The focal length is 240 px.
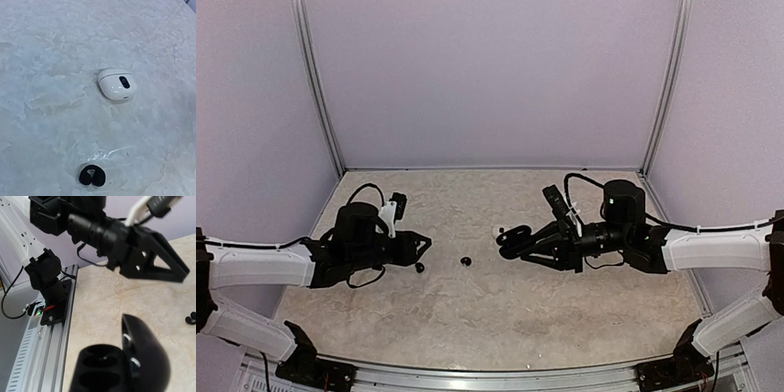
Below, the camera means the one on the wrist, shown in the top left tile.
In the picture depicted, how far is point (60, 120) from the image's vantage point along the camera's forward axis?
0.871 feet

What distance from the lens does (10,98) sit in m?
0.25

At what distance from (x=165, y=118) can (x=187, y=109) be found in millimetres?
66

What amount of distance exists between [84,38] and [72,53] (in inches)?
1.87

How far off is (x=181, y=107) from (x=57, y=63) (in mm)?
213

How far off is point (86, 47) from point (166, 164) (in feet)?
0.67

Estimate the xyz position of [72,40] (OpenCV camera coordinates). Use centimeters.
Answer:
(-3.7, -8.7, 35.7)

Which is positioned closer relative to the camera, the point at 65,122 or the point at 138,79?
the point at 65,122

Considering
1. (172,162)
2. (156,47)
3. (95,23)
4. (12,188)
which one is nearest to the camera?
(12,188)

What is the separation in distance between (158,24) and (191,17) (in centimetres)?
23.0

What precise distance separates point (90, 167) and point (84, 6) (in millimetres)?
309

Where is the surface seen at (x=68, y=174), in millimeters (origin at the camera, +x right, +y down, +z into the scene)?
(-29, 77, 233)

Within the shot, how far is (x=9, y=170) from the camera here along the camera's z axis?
20.8 cm

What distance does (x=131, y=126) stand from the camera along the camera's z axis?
0.31 m

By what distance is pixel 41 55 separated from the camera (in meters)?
0.31

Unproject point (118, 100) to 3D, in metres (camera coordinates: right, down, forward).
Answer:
(0.028, 0.003, 0.325)

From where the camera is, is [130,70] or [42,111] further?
[130,70]

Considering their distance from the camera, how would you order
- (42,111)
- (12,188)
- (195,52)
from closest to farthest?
1. (12,188)
2. (42,111)
3. (195,52)

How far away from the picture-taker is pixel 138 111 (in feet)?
1.08

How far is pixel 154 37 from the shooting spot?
1.573ft

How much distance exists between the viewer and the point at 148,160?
0.29 metres

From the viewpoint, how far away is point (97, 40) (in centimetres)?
38.3
